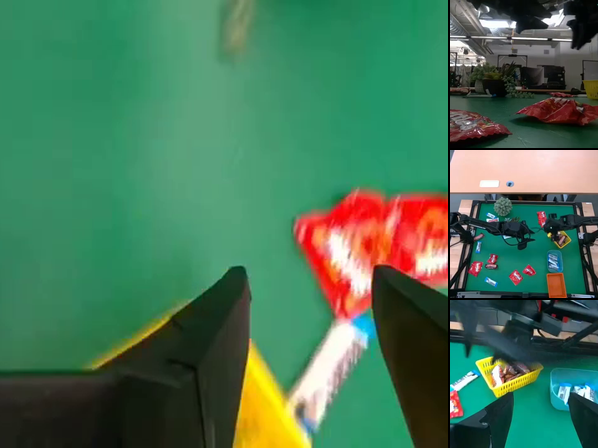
(1) How much more must the gripper move forward for its fingers to be level with the red packet at column 390, row 249? Reply in plain English.
Solution: Along where the gripper points, the separation between its tips and the red packet at column 390, row 249 is 17.4cm.
(2) How big is the sideways gap from the hand to the red packet at column 390, row 249, and which way? Reply in plain English.
Solution: The lateral move that lines the hand up with the red packet at column 390, row 249 is 7.7cm to the right.
